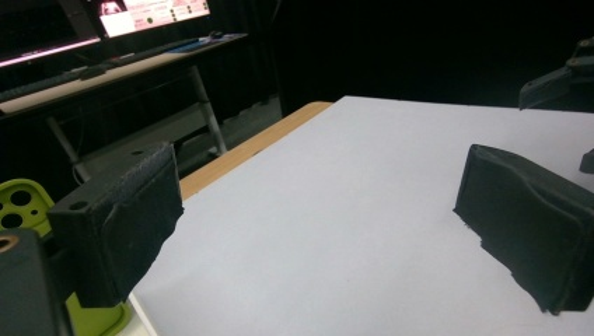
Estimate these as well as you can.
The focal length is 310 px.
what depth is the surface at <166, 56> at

1330 millimeters

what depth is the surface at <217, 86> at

2356 millimeters

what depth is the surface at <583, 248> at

61 millimeters

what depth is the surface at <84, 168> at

1492 millimeters

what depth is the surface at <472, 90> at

1017 millimeters

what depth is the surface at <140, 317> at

247 millimeters

